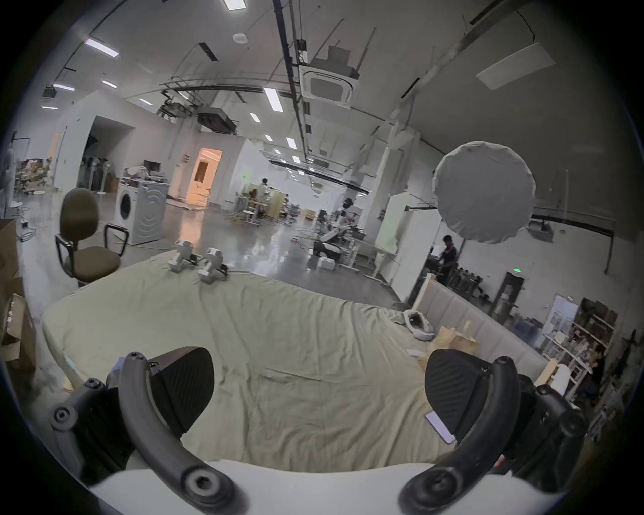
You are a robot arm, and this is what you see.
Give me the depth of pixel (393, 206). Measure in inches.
About 183.3 in

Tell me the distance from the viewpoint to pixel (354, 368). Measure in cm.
About 69.8 cm

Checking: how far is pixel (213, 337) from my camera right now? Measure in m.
About 0.595 m

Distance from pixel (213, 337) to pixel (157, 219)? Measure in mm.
About 2528 mm

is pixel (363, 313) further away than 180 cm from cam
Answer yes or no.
No

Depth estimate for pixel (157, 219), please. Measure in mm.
About 2003 mm

